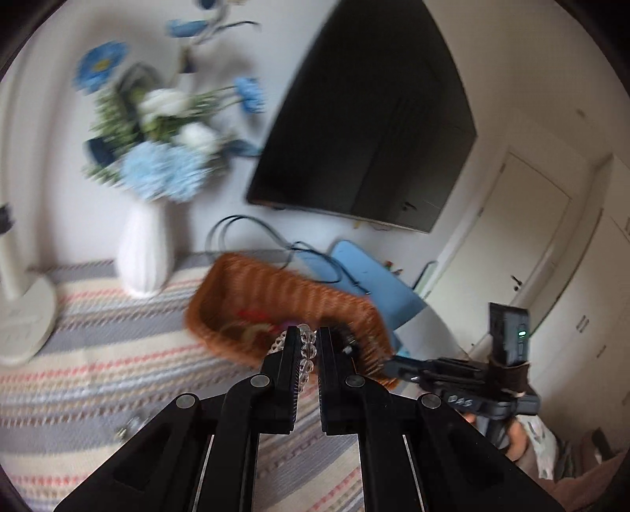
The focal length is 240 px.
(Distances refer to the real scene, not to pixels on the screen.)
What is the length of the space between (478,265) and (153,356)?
2.58 meters

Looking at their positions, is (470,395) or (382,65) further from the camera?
(382,65)

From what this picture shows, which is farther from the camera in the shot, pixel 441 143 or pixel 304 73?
pixel 441 143

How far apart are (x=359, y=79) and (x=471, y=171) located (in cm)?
159.4

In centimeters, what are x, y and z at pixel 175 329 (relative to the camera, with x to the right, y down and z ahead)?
(-18.7, 8.4, 29.2)

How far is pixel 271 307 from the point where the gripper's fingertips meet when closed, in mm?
283

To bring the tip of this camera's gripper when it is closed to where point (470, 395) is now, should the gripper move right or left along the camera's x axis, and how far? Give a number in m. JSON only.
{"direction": "right", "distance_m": 0.138}

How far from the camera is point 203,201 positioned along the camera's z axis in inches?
15.55

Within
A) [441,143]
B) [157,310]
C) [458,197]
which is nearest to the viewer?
[157,310]

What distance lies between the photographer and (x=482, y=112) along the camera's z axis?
952mm

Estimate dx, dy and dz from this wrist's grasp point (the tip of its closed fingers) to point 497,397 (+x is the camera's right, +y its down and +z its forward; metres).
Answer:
(0.168, 0.080, 0.015)

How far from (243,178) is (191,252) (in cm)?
17.5

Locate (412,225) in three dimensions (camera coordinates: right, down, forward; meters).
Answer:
(0.371, -0.159, 0.821)

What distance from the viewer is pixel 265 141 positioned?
0.984 ft

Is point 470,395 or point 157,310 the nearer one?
point 470,395

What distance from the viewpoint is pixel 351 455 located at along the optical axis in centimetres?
23.8

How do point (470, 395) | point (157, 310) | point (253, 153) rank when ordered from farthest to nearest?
point (253, 153) → point (157, 310) → point (470, 395)

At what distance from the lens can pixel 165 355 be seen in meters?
0.25

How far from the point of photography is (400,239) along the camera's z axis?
1127 mm

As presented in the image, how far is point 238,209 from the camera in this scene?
460 mm

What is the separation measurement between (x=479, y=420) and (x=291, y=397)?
0.24m

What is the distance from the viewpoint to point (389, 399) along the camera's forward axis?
0.07 m

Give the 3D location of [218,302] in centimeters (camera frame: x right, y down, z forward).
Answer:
(-13.5, 5.0, 33.9)

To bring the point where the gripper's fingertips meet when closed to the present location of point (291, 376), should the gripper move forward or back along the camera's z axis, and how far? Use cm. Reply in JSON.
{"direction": "back", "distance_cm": 4.5}

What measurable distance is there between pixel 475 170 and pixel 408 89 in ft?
5.14

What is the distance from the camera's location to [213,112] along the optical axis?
0.839 ft

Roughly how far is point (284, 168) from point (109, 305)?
13.05 inches
